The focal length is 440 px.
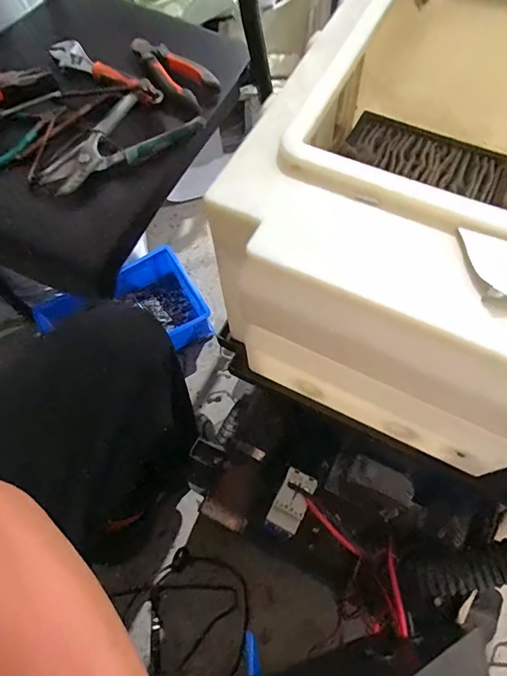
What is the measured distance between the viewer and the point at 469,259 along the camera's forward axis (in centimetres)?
25.2

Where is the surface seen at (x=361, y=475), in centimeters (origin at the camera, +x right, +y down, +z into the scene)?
(12.7, 16.2, 51.5)

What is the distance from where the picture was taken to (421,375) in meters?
0.265

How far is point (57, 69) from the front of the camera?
1.939 feet

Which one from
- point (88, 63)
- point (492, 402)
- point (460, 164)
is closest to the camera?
point (492, 402)

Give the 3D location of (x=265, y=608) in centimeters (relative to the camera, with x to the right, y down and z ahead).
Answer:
(1.9, 42.7, 69.0)

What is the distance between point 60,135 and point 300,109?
1.186 feet

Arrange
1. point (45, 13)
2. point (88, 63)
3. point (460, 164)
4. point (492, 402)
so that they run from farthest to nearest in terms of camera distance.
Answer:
1. point (45, 13)
2. point (88, 63)
3. point (460, 164)
4. point (492, 402)

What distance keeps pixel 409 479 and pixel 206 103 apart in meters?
0.512

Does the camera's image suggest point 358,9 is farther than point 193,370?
No

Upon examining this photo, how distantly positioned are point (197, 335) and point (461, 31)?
630mm

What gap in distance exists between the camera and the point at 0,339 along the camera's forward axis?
920 mm

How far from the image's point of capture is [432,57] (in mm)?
458

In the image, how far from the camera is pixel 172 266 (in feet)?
3.072

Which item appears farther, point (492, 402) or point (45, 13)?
point (45, 13)

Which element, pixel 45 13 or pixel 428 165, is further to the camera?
pixel 45 13

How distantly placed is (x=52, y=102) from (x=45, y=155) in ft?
0.301

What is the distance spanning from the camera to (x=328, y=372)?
328mm

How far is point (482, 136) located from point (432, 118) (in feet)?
0.192

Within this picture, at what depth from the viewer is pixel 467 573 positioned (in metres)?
0.462

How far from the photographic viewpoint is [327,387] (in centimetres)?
35.4

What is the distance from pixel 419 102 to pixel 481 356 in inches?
15.11

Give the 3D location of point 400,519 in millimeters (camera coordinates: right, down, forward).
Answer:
(168, 208, 500)
